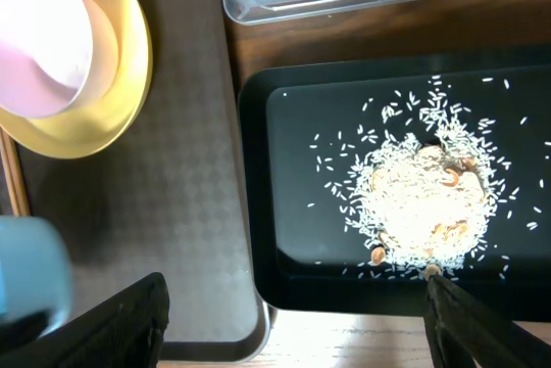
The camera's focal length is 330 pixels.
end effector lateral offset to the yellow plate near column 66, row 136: Left 21.7 centimetres.
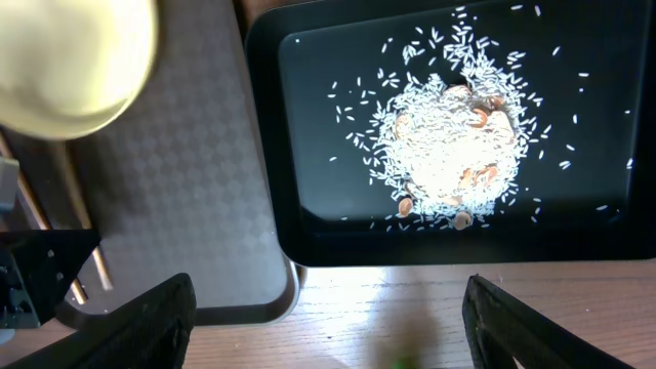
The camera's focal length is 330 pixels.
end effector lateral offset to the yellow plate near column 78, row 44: Left 21.4 centimetres.
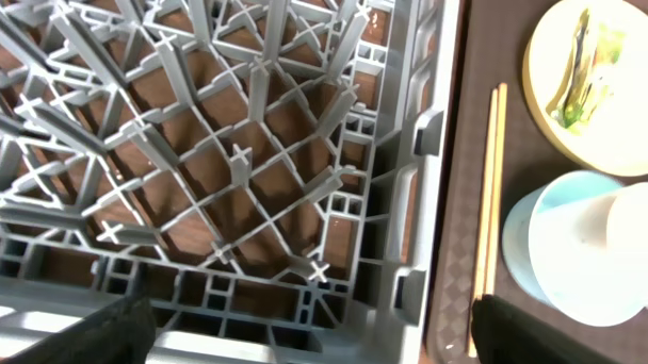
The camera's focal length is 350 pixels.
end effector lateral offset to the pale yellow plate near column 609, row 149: Right 29.5 centimetres.
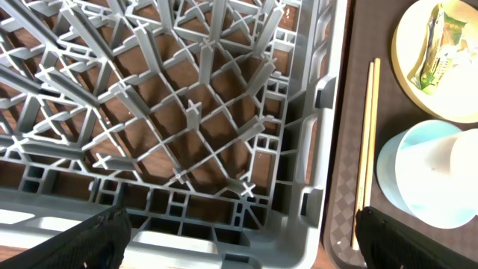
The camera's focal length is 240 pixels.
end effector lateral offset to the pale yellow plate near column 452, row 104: Right 29.6 centimetres.
